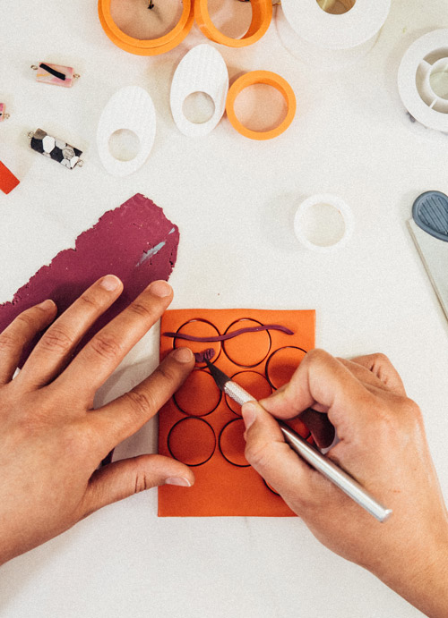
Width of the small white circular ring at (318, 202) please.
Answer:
40 millimetres
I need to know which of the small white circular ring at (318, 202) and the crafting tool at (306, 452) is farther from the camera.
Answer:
the small white circular ring
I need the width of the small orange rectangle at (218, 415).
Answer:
93 millimetres
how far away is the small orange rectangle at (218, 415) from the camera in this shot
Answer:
463 millimetres
